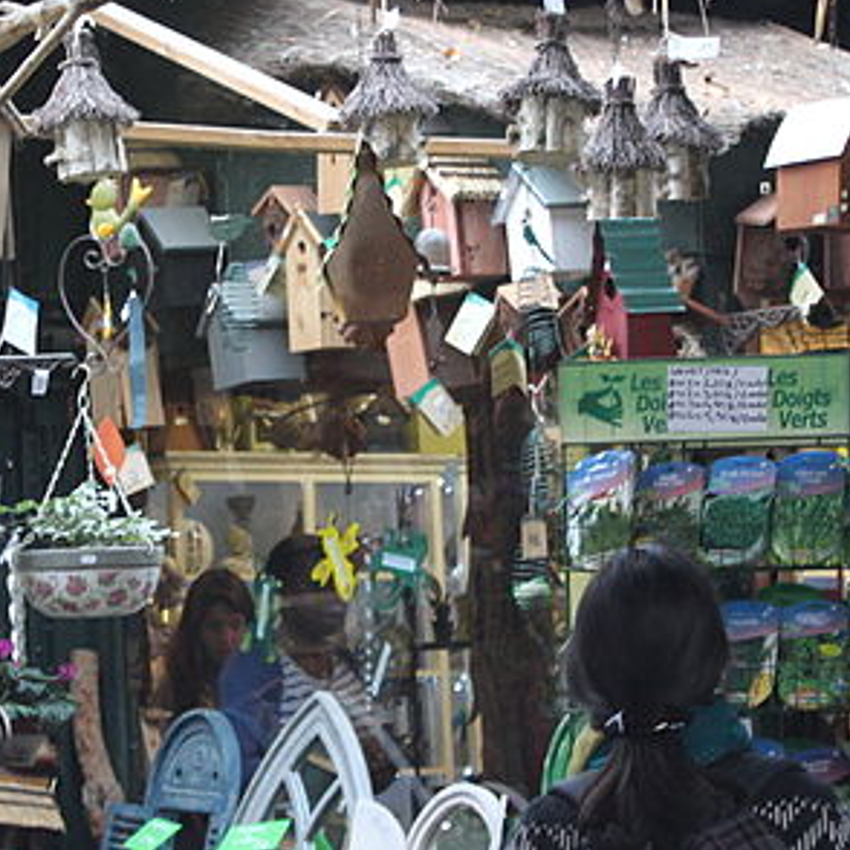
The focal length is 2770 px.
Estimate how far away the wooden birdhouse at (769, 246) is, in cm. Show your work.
Edge pixels: (767, 193), (766, 306)
Actual size: about 29.7 cm
Size in pixels = sqrt((767 - 766)^2 + (306 - 193)^2) = 113 px
Depth = focal length * actual size / size in pixels = 2770 * 29.7 / 113 = 728.0 cm
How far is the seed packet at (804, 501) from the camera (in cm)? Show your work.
Edge pixels: (815, 450), (804, 566)
Actual size: about 22.2 cm
Size in pixels = sqrt((815 - 804)^2 + (566 - 450)^2) = 117 px
Depth = focal length * actual size / size in pixels = 2770 * 22.2 / 117 = 525.6 cm
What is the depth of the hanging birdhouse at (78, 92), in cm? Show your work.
Edge pixels: (65, 52), (128, 173)
Actual size: about 30.2 cm
Size in pixels = sqrt((128 - 65)^2 + (173 - 52)^2) = 136 px
Depth = focal length * actual size / size in pixels = 2770 * 30.2 / 136 = 615.1 cm
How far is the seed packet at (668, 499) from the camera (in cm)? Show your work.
Edge pixels: (671, 457), (671, 549)
Actual size: about 17.8 cm
Size in pixels = 549 - 457 = 92 px
Depth = focal length * actual size / size in pixels = 2770 * 17.8 / 92 = 535.9 cm
